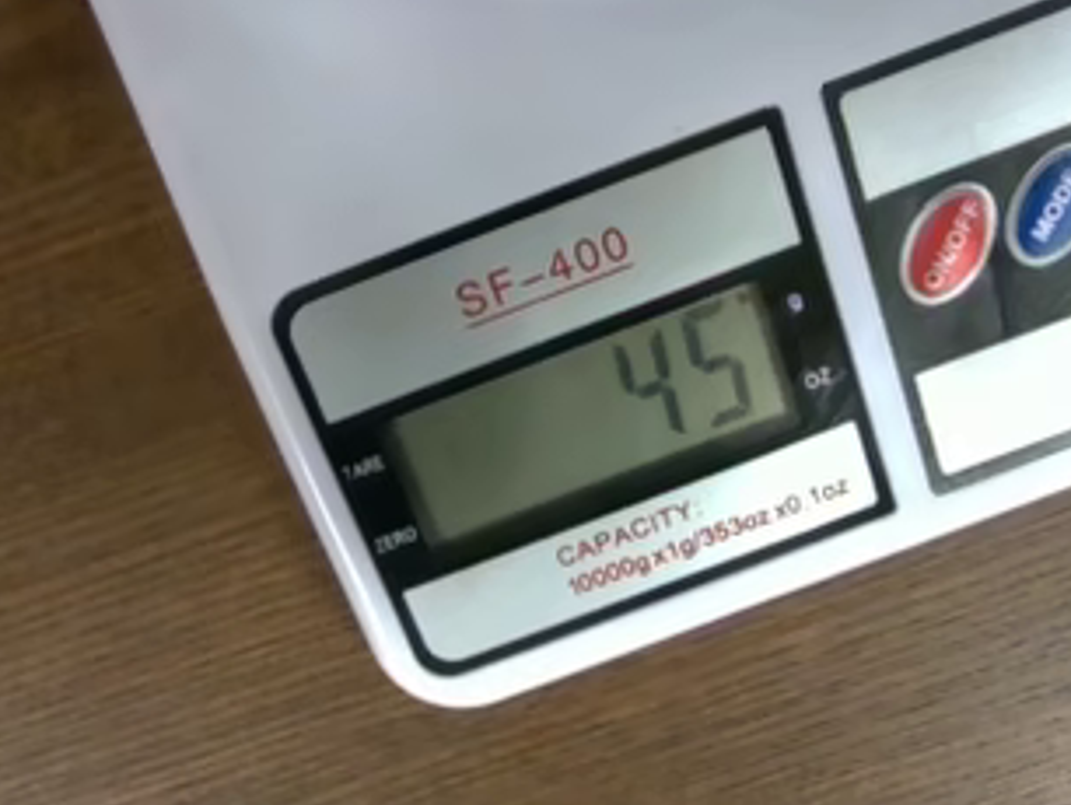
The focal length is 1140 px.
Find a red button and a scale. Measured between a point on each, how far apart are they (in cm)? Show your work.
Red button: at (957, 222), depth ≈ 14.7 cm
Scale: at (771, 204), depth ≈ 14.5 cm
Gap in the image plane ≈ 2.5 cm
Depth gap = 14.7 - 14.5 = 0.2 cm
Straight-line distance = sqrt(gap in the image plane^2 + depth gap^2) = sqrt(2.5^2 + 0.2^2) = 2.5 cm
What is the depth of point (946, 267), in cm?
14.8
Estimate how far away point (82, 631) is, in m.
0.17
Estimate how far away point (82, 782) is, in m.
0.18
